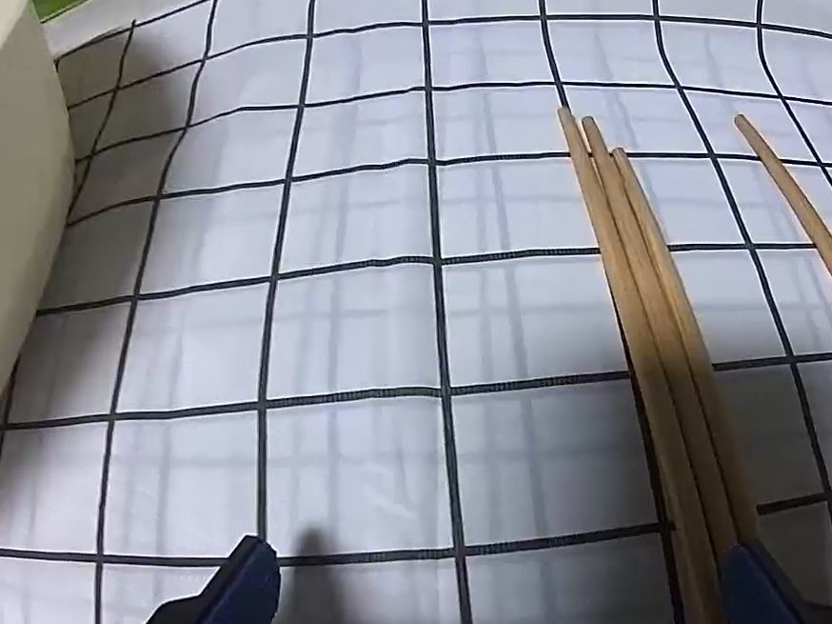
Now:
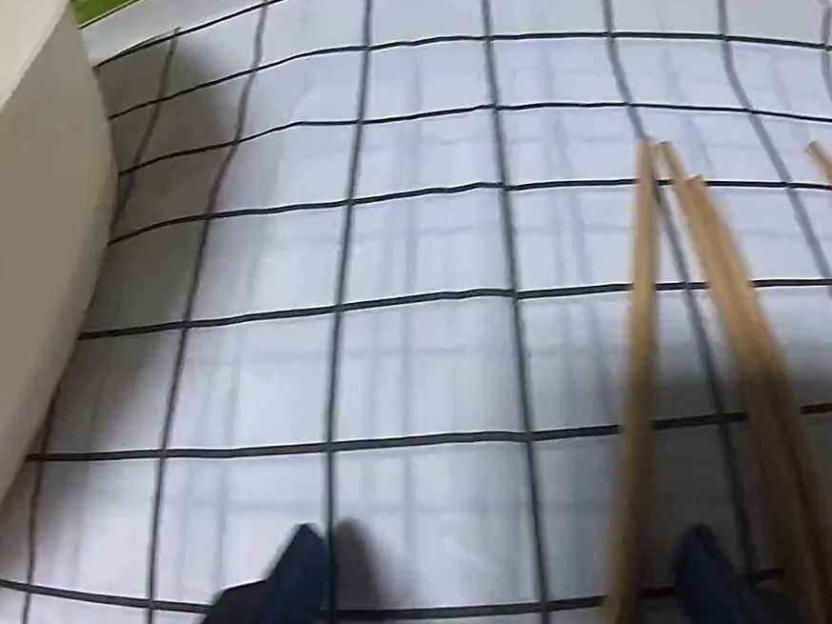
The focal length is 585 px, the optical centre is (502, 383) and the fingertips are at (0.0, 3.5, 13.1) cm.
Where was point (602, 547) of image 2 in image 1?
[516, 495]
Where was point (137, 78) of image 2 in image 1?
[96, 69]
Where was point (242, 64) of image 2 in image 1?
[194, 53]
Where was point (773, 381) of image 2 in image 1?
[686, 339]
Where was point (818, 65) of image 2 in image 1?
[751, 43]
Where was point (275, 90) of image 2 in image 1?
[223, 78]
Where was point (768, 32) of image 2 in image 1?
[701, 12]
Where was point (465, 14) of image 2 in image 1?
[403, 1]
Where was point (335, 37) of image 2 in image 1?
[281, 26]
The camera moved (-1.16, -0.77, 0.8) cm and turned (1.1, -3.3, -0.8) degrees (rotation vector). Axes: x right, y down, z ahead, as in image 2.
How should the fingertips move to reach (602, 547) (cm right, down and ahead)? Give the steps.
Match in image 1: (516, 495)
Lens distortion: too large to triangulate
Depth ≈ 12.3 cm
Right of the camera ≈ 2.2 cm
Down from the camera ≈ 3.6 cm
From the fingertips = (right, down, depth) - fingertips = (2.2, 3.6, 12.3) - (0.0, 3.5, 13.1) = (2.2, 0.1, -0.8) cm
Would the fingertips close on that exact spot? maybe
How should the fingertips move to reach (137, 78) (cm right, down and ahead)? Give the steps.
Match in image 1: (96, 69)
Lens distortion: too large to triangulate
Depth ≈ 19.8 cm
Right of the camera ≈ -16.4 cm
Down from the camera ≈ -13.7 cm
From the fingertips = (right, down, depth) - fingertips = (-16.4, -13.7, 19.8) - (0.0, 3.5, 13.1) = (-16.4, -17.2, 6.7) cm
Would the fingertips close on that exact spot? no
